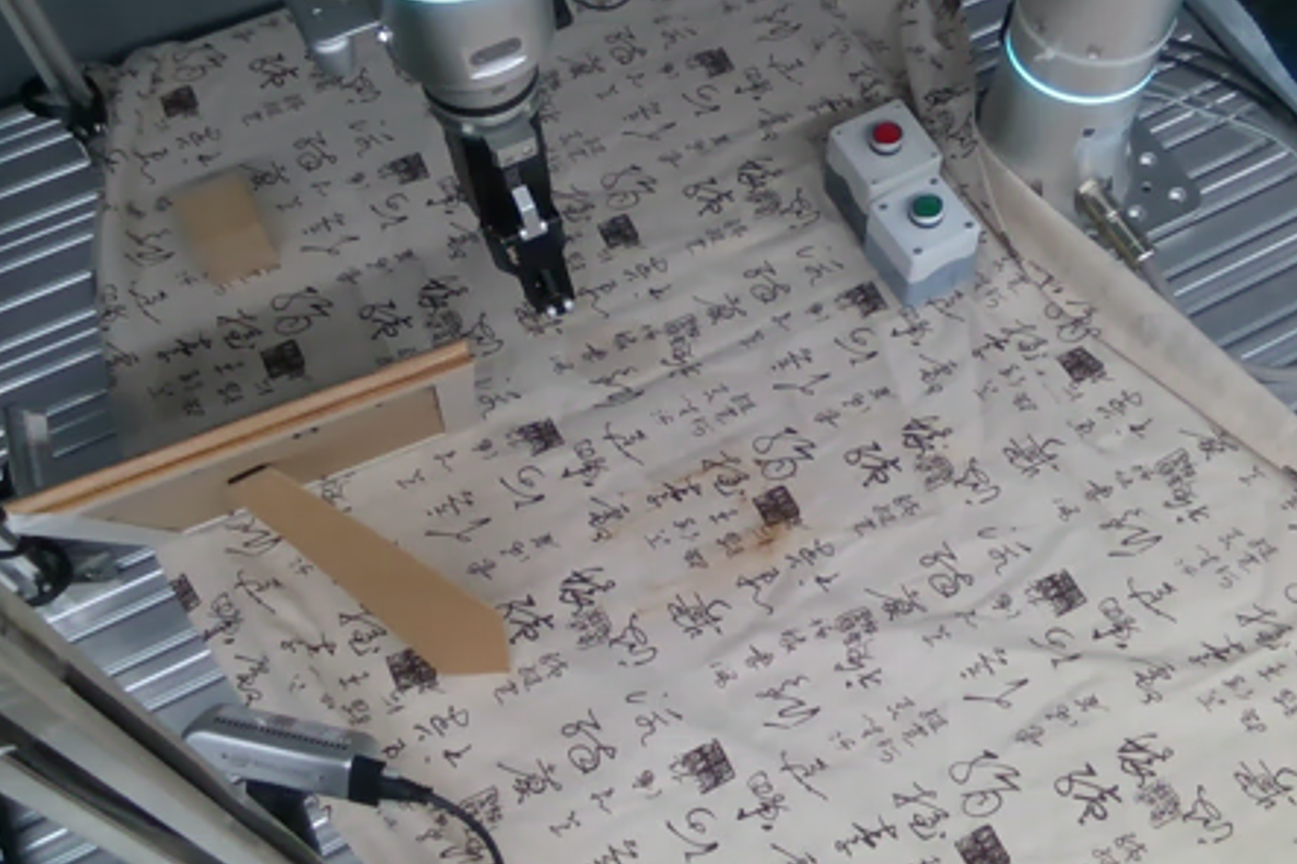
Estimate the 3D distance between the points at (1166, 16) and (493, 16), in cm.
56.2
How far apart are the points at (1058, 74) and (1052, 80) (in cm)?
0.9
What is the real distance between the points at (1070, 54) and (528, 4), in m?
0.495
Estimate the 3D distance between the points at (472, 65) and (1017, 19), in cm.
51.8
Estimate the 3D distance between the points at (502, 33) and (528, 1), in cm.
2.2
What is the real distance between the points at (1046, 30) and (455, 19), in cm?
52.5
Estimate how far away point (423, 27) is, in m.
0.705
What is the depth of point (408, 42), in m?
0.717
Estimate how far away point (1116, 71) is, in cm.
105.4
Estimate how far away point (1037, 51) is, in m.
1.062
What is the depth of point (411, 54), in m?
0.725
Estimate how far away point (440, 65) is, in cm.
72.6
